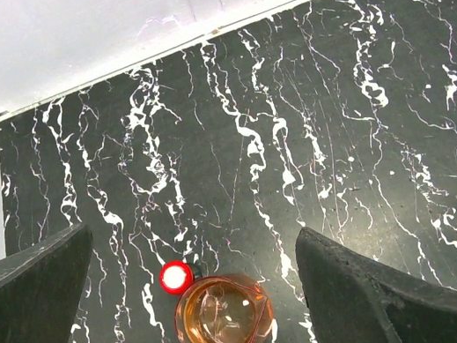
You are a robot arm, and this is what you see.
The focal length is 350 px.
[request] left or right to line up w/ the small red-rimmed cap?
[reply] left
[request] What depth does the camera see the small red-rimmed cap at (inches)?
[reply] 14.4 inches
